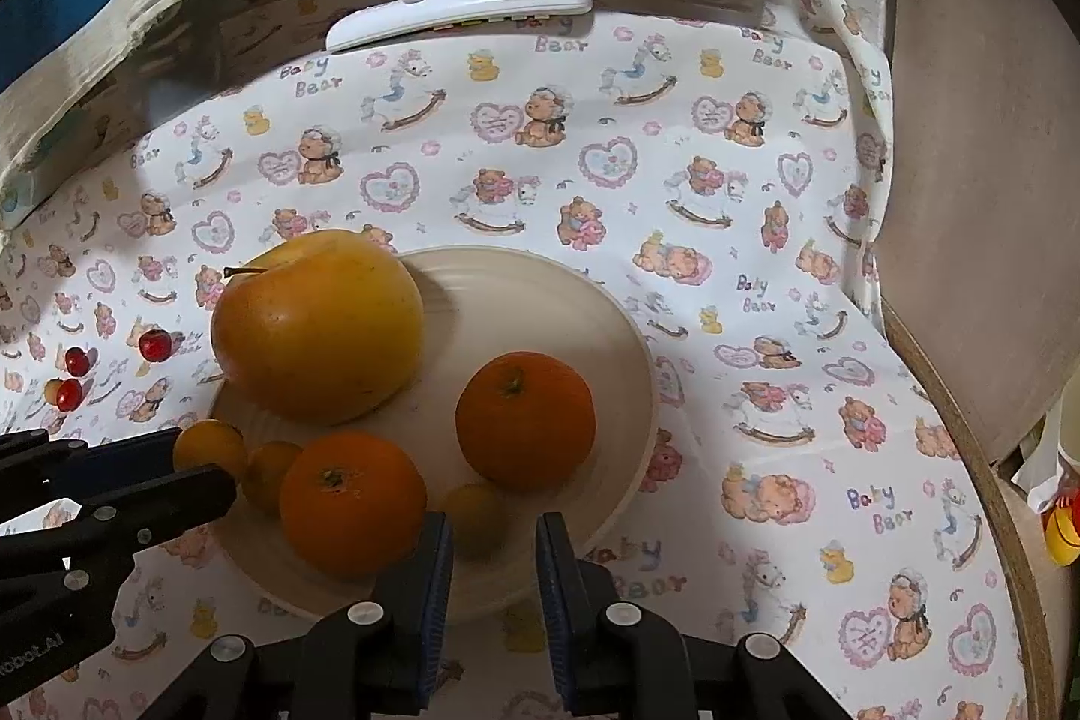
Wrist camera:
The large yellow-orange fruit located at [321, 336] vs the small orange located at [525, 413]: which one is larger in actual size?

the large yellow-orange fruit

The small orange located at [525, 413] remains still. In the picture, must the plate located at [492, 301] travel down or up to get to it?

down

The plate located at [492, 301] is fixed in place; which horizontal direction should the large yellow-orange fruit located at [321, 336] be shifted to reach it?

right

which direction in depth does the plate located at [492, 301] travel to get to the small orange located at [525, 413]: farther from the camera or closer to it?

closer

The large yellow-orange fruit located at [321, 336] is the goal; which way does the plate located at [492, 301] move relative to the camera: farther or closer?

closer

